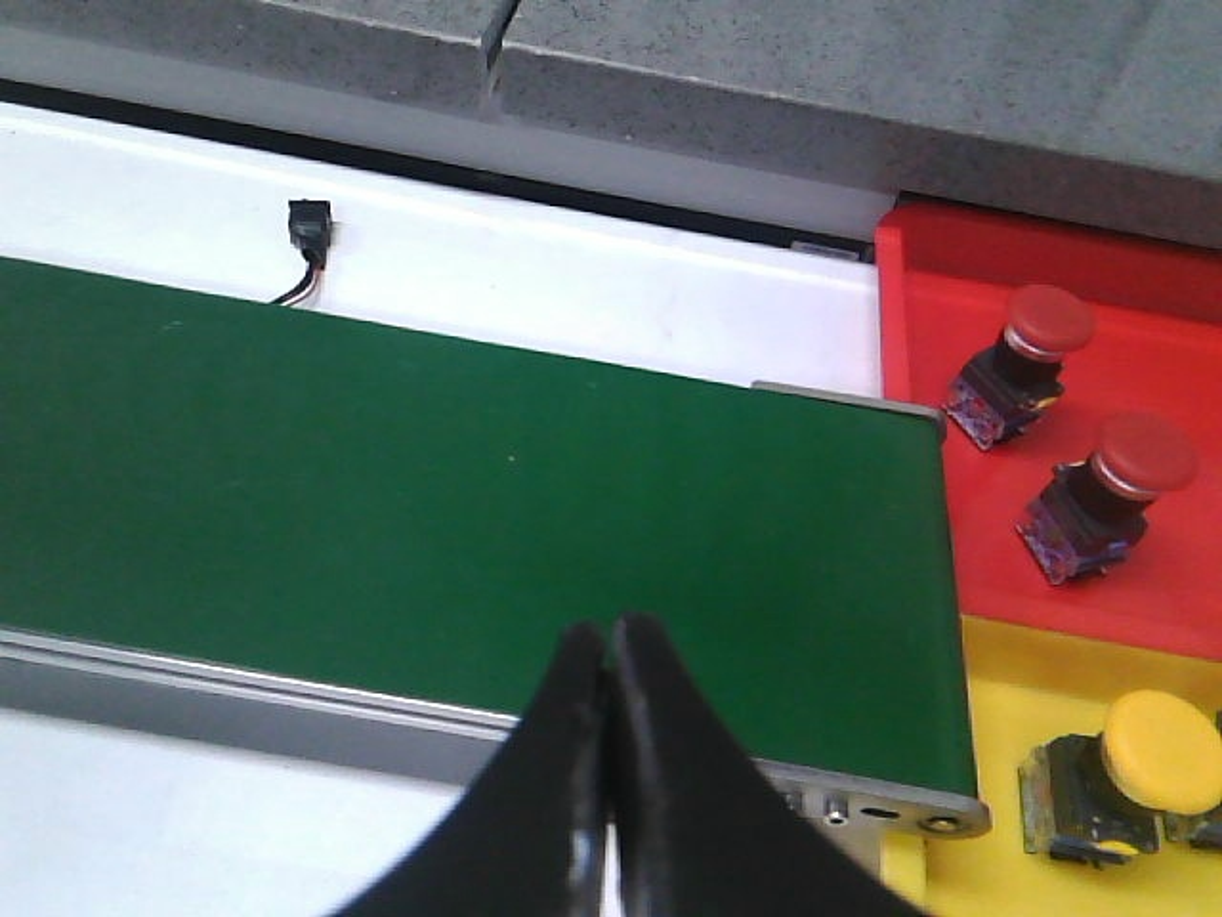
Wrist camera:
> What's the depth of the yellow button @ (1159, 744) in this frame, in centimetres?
About 29.1 cm
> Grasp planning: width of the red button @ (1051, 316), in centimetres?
About 3.5 cm
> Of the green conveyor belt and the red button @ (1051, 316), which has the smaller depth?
The green conveyor belt
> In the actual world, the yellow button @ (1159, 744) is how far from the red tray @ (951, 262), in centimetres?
About 30.0 cm
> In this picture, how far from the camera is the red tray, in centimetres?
About 52.2 cm
